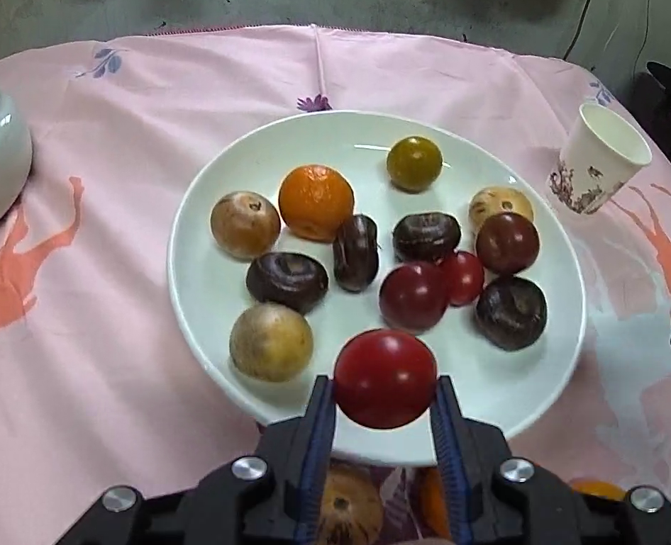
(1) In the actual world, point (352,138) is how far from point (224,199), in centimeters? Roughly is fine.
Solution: 12 centimeters
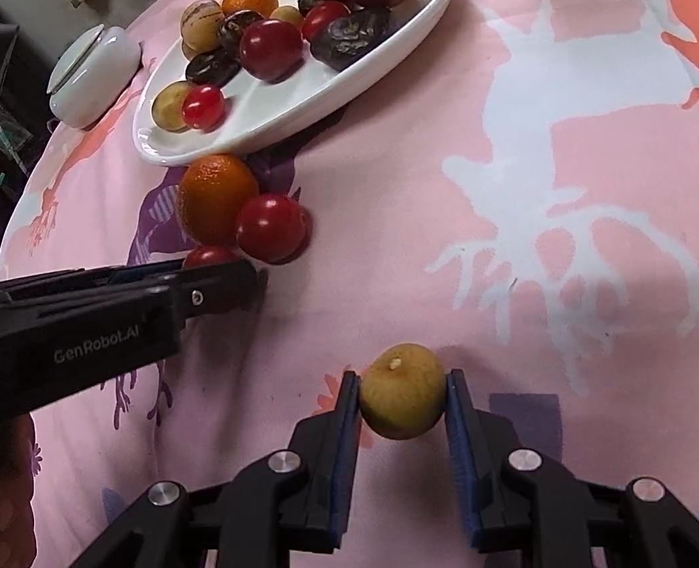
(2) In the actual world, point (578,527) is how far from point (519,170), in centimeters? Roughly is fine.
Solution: 13 centimeters
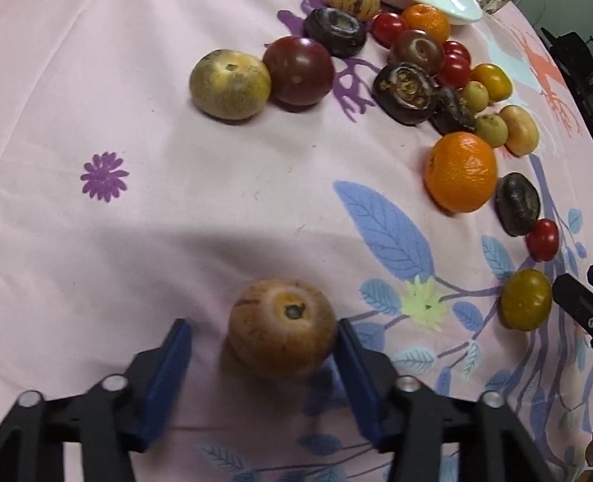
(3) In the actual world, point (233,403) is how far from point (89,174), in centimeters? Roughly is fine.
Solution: 13 centimeters
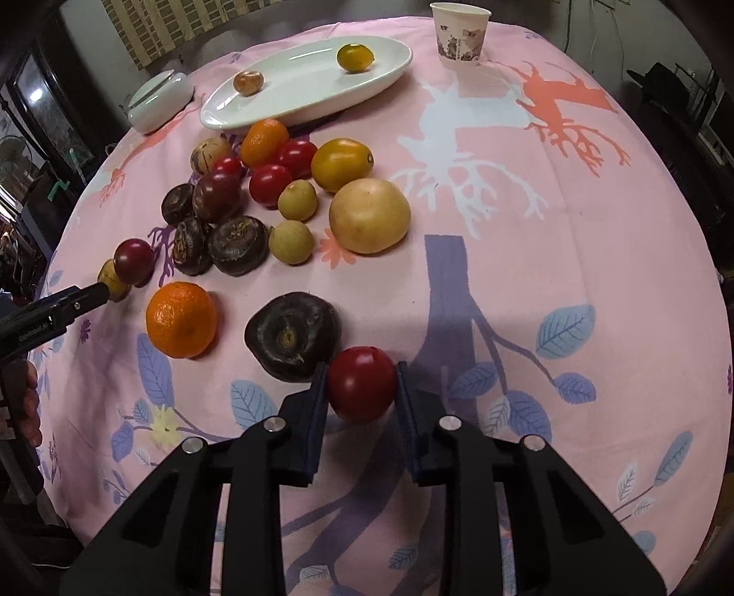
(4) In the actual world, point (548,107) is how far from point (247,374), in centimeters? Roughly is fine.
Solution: 34 centimeters
